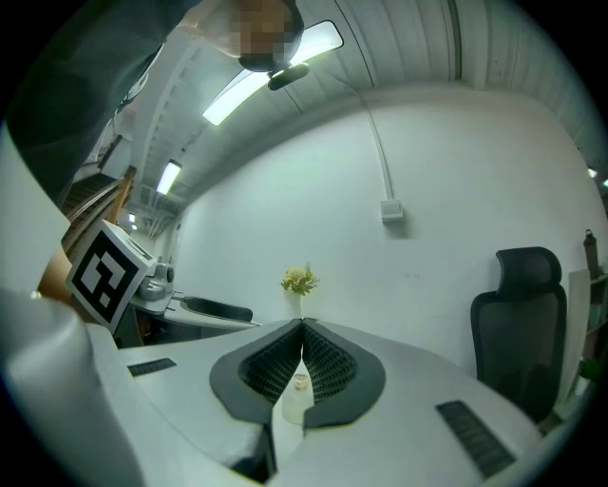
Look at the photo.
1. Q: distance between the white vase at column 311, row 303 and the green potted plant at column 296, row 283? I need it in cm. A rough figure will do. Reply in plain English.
My estimate is 20 cm.
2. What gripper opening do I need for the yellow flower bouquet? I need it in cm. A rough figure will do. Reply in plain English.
Roughly 12 cm.
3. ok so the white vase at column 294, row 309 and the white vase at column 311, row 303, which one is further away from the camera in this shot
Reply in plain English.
The white vase at column 311, row 303 is farther.
